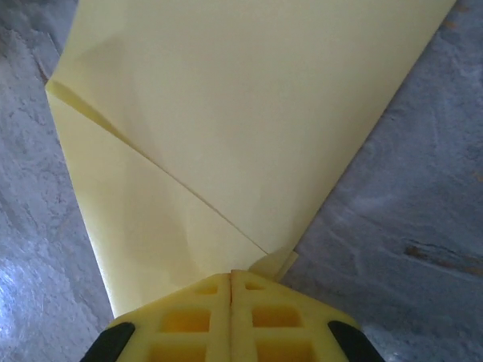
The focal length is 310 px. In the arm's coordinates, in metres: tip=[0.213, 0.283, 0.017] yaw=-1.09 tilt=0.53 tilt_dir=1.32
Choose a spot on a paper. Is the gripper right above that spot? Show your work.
Paper: at (251, 85)
Spot straight below the gripper: (234, 285)
Offset right in the picture ≈ 0.007 m
Offset up in the picture ≈ 0.058 m
Picture right, in the arm's axes = (cos(yaw), sin(yaw)) = (cos(-1.09), sin(-1.09)) = (0.462, -0.887)
Picture up, in the arm's axes = (-sin(yaw), cos(yaw)) = (0.887, 0.462)
Move = offset right × picture right + offset up × picture up = 0.007 × (0.462, -0.887) + 0.058 × (0.887, 0.462) = (0.055, 0.021) m
Target = tip + move = (0.213, 0.283) + (0.055, 0.021) = (0.268, 0.304) m
Distance to move = √(0.055² + 0.021²) = 0.059 m
Lined up (within 0.02 m)? 0.059 ≥ 0.02, so no
